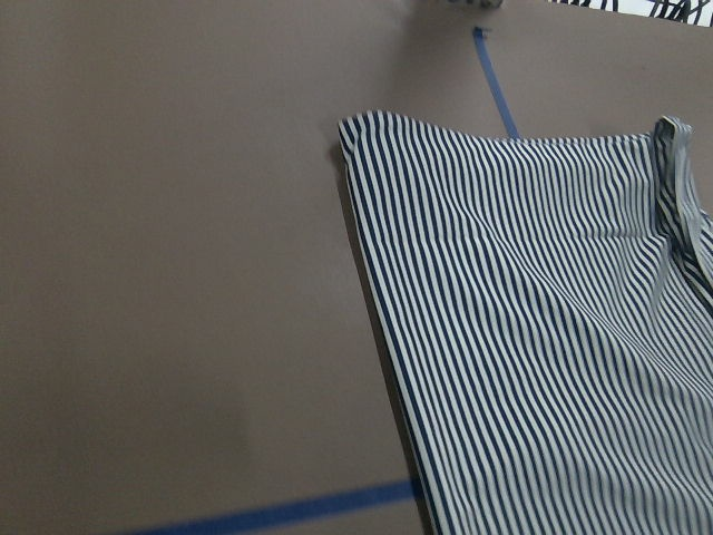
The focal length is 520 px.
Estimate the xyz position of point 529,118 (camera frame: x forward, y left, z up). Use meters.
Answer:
(0.410, -0.136, 0.120)

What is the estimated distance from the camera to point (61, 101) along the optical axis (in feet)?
0.972

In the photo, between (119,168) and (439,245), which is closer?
(119,168)

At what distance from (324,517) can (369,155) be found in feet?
0.698

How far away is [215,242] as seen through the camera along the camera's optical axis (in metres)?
0.286

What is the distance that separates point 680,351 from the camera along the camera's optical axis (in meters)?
0.352

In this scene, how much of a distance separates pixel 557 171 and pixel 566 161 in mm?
13

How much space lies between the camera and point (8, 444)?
21.8 centimetres

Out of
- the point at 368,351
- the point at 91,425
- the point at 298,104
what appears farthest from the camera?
the point at 298,104

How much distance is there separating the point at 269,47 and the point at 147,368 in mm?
237

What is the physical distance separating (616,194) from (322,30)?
0.833 ft

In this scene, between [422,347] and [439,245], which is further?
[439,245]

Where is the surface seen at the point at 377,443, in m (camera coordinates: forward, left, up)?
(0.264, -0.010, -0.088)

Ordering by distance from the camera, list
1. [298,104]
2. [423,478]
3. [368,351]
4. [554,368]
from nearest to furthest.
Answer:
[423,478] → [368,351] → [554,368] → [298,104]

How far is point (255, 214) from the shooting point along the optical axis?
0.989 feet

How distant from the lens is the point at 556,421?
29.8 cm

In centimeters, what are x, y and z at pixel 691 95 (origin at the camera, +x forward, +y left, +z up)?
(49.8, -32.3, 16.9)

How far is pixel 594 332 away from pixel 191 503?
0.257 meters

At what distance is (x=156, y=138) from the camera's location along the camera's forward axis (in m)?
0.305

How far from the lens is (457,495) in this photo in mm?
262

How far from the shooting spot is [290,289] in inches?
11.31

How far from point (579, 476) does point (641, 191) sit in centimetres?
23.4

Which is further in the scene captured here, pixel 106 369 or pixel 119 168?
pixel 119 168
